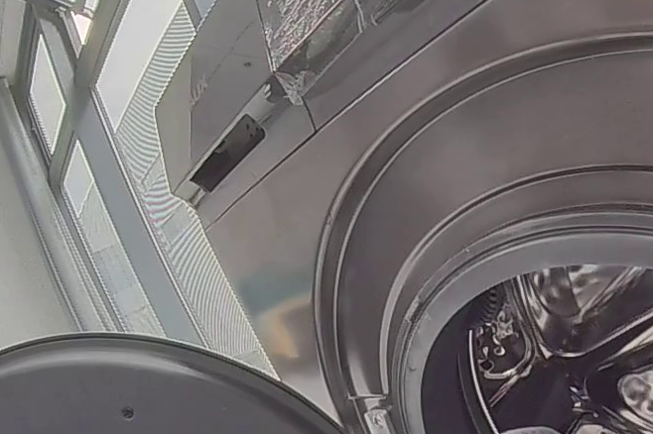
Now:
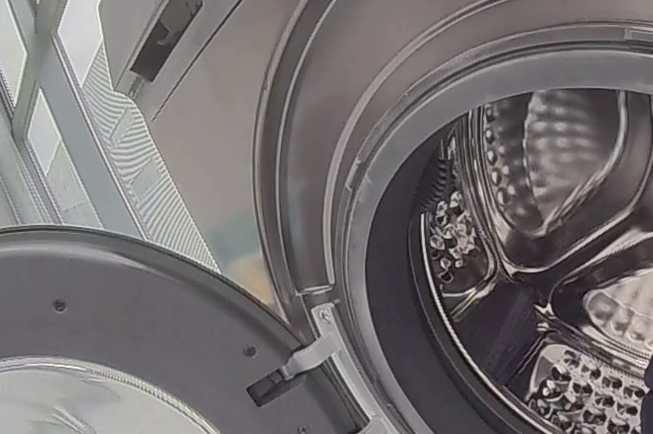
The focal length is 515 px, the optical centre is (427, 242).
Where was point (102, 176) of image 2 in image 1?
[134, 221]
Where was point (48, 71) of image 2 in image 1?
[85, 123]
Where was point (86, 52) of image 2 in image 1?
[121, 100]
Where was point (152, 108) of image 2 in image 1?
[211, 214]
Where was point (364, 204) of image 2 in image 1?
[422, 336]
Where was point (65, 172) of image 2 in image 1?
[97, 214]
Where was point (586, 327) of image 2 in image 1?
[621, 409]
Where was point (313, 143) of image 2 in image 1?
[371, 274]
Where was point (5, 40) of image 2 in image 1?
[44, 89]
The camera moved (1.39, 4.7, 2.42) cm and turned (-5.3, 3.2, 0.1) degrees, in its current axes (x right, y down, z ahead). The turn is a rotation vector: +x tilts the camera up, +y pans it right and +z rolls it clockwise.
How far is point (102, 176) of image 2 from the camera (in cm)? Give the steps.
In image 1: (134, 221)
Lens distortion: too large to triangulate
Estimated depth ~ 241.9 cm
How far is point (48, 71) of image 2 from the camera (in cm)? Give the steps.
In image 1: (85, 123)
Lens distortion: too large to triangulate
Estimated depth ~ 229.7 cm
